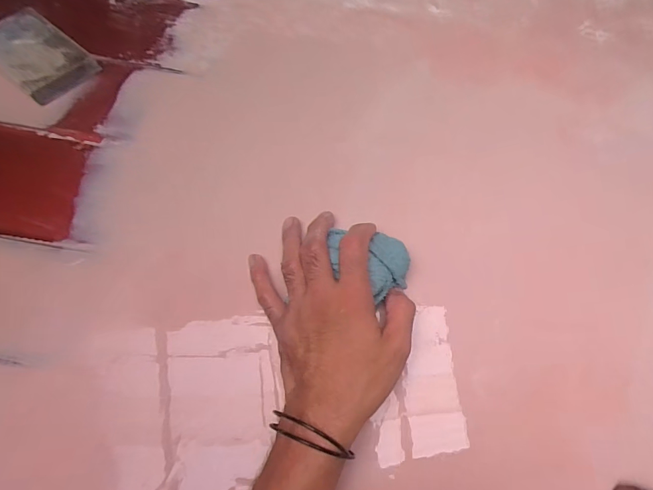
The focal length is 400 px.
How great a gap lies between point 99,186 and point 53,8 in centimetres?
26.3

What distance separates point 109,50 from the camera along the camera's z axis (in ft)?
1.612

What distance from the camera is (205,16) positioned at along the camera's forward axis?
510mm

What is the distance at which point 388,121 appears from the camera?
45.1cm

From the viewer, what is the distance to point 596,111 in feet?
1.490

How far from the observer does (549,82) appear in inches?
18.60

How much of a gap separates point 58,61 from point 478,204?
18.01 inches

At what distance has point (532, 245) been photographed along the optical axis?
0.375 m

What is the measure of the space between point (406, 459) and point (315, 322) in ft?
0.458

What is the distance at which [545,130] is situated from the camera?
0.439 metres

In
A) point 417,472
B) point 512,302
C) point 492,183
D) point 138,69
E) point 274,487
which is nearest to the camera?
point 274,487

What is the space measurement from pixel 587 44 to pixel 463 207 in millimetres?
327

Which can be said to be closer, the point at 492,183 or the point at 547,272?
the point at 547,272

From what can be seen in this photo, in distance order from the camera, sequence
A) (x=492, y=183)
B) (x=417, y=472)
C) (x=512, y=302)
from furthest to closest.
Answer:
(x=492, y=183), (x=512, y=302), (x=417, y=472)

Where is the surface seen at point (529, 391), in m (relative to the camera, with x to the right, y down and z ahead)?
(0.182, 0.131, 0.326)

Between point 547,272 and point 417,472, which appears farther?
point 547,272

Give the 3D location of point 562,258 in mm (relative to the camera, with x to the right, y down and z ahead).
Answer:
(235, 13, 365)

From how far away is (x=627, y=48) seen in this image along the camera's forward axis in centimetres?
51.0

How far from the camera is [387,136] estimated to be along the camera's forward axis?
0.444 m

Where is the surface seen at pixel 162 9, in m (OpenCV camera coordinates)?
(-0.186, -0.274, 0.513)

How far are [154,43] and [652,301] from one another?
0.608m

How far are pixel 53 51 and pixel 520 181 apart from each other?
0.506 m

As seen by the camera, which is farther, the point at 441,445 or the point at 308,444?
the point at 441,445
